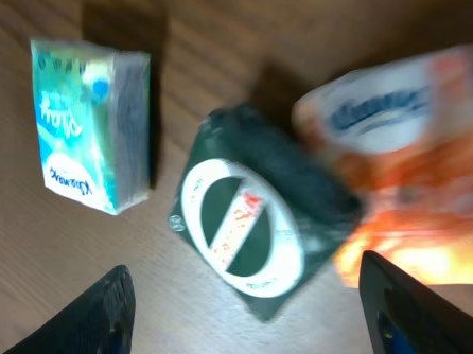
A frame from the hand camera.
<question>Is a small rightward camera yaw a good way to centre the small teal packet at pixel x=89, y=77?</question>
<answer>no</answer>
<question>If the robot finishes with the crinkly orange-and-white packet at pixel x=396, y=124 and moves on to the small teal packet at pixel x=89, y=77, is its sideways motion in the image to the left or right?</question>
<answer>left</answer>
